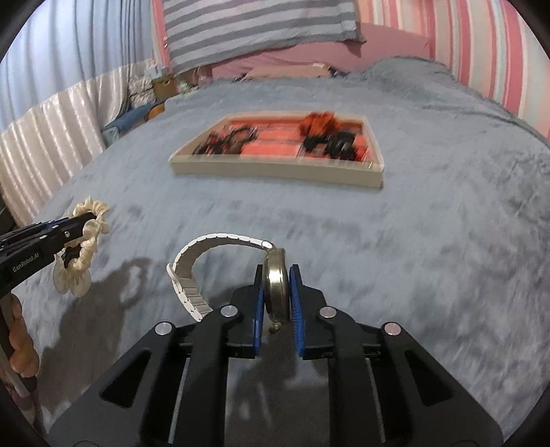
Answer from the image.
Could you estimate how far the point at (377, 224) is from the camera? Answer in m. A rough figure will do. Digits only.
0.21
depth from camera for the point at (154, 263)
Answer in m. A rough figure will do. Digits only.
0.20
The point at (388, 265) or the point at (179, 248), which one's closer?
point at (388, 265)
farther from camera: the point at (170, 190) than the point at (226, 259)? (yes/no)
yes
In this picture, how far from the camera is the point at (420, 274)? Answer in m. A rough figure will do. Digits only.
0.16
